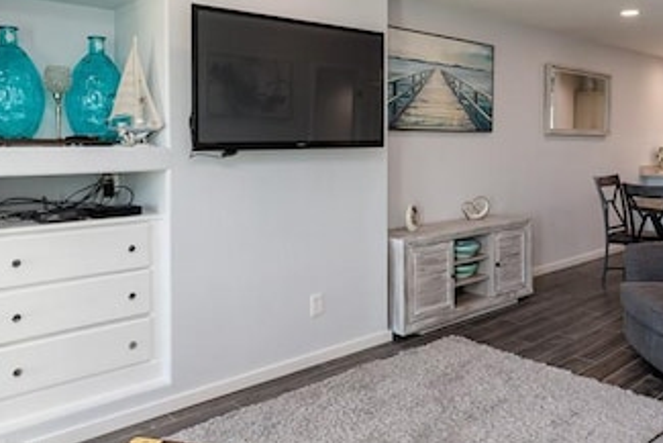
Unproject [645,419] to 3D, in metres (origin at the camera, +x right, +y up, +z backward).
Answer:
(1.51, -0.94, -2.81)

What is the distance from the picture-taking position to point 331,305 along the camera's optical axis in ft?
12.7

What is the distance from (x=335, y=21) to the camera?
141 inches

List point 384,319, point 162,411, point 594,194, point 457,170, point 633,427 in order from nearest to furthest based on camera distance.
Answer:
1. point 633,427
2. point 162,411
3. point 384,319
4. point 457,170
5. point 594,194

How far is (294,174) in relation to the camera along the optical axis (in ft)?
11.8

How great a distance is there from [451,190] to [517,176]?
3.09 ft

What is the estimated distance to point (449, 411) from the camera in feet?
9.98

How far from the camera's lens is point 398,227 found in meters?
4.60

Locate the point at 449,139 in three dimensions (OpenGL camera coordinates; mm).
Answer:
(1001, 687, -4891)

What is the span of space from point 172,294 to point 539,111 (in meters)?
3.99

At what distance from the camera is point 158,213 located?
127 inches

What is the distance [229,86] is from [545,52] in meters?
3.77

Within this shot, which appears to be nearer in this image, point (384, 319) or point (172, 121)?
point (172, 121)

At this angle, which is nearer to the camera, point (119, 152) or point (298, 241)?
point (119, 152)

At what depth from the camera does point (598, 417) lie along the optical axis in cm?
287

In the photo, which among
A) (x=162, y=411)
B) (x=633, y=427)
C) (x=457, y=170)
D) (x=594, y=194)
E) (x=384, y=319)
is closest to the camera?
(x=633, y=427)

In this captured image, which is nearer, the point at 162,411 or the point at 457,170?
the point at 162,411

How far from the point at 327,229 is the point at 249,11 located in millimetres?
1371

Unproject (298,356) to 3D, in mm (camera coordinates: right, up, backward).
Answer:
(-165, -777, -3759)

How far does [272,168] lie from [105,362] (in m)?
1.24

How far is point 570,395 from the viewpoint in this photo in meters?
3.12

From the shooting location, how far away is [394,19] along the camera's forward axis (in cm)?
441

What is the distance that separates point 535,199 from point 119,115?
405cm
